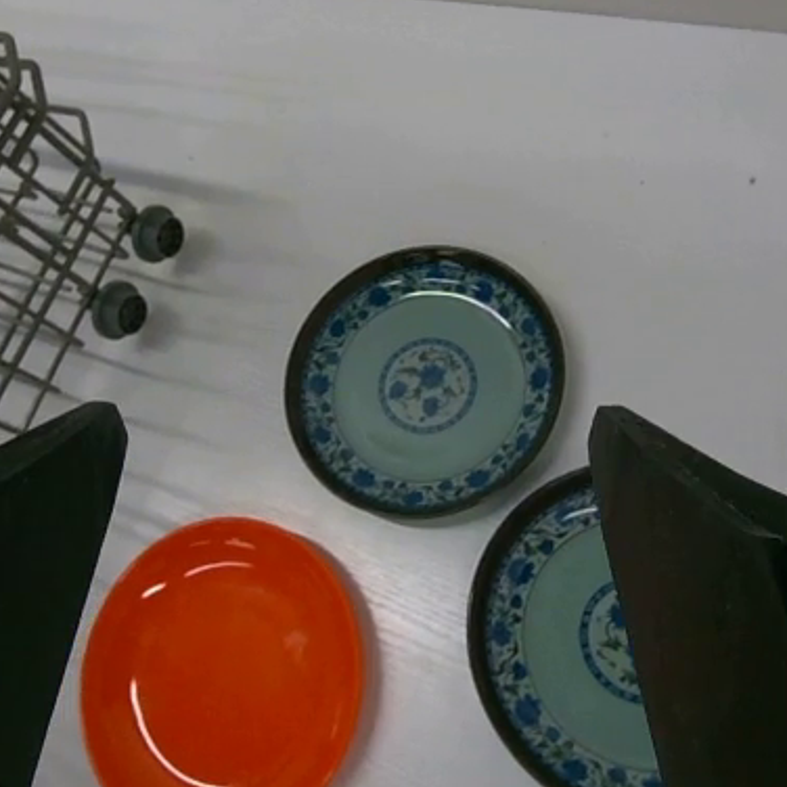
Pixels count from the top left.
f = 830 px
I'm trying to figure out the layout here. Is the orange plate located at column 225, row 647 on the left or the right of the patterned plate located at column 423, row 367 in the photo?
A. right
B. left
B.
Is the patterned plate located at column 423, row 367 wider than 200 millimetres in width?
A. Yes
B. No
B.
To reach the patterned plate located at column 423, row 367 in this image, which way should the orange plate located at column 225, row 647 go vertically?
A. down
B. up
B.
